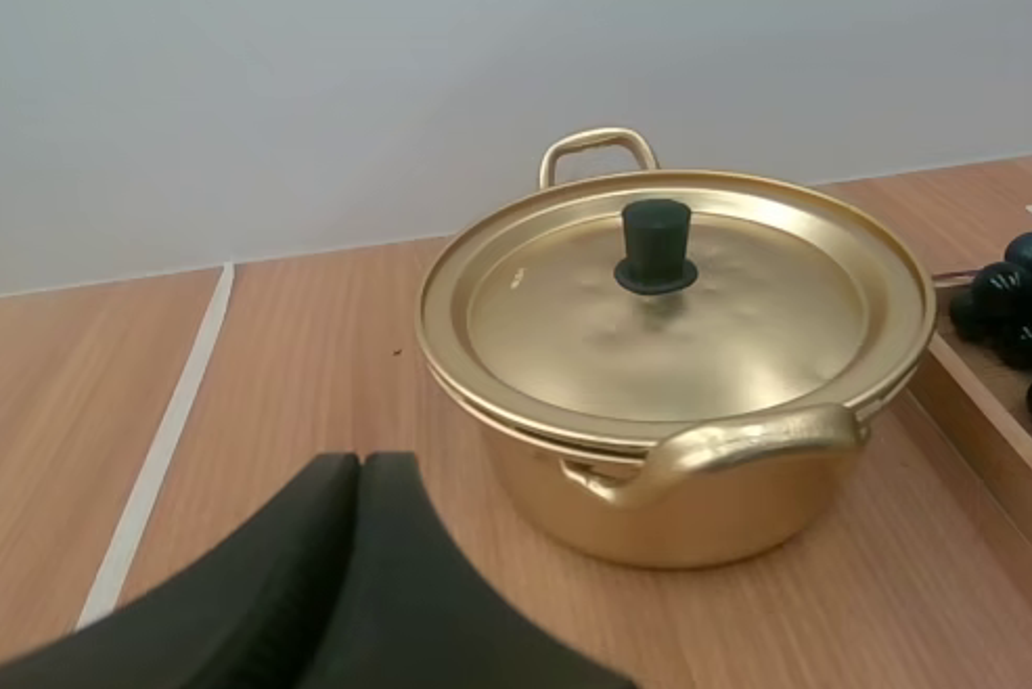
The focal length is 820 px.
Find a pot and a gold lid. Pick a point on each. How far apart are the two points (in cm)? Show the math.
Pot: at (679, 348), depth ≈ 24.8 cm
Gold lid: at (809, 310), depth ≈ 26.6 cm
Difference in the image plane ≈ 4.9 cm
Depth difference = 26.6 - 24.8 = 1.8 cm
Distance = √(difference in the image plane² + depth difference²) = √(4.9² + 1.8²) = 5.2 cm
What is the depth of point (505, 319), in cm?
27.4
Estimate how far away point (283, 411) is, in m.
0.37
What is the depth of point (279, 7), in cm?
42.1
